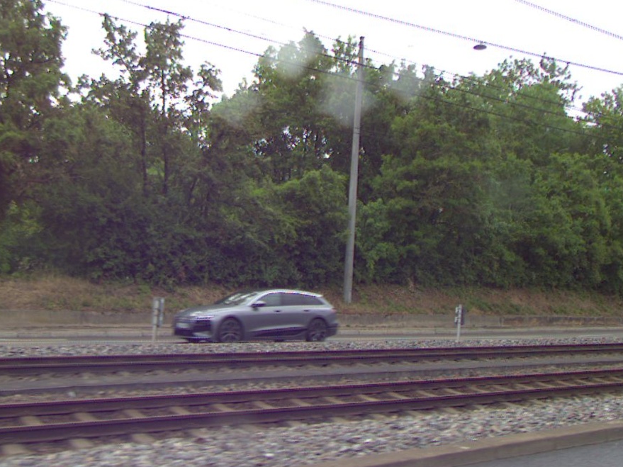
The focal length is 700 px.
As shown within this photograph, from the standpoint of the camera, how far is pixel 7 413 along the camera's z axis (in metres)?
7.36

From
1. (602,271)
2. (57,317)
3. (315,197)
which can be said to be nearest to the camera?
(57,317)

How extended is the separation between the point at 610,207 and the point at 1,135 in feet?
126

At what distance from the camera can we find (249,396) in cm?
948

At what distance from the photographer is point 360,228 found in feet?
112

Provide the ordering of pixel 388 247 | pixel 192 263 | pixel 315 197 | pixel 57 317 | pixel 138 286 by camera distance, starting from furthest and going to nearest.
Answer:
pixel 388 247, pixel 315 197, pixel 192 263, pixel 138 286, pixel 57 317

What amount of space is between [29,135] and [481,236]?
74.6ft

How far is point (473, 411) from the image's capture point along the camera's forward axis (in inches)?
346

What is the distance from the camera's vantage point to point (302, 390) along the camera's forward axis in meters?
10.2

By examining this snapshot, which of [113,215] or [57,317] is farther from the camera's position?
[113,215]

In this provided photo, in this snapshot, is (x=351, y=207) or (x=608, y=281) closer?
(x=351, y=207)

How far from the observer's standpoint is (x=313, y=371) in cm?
1180

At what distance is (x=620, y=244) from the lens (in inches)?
1854

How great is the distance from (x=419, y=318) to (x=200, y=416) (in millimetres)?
26869

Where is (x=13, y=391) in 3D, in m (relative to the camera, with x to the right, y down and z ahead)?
(-3.79, 1.93, 8.31)

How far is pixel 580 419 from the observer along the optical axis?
854cm

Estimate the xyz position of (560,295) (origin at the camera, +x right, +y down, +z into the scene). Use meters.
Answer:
(13.97, 3.54, 43.27)

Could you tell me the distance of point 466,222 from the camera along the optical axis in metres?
37.3

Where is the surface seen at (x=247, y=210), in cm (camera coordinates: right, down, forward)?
(-299, -102, 3207)

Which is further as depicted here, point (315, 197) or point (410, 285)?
point (410, 285)

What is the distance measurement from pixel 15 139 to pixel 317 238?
1419 cm

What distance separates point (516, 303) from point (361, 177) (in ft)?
33.7

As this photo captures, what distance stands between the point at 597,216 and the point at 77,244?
33.7m
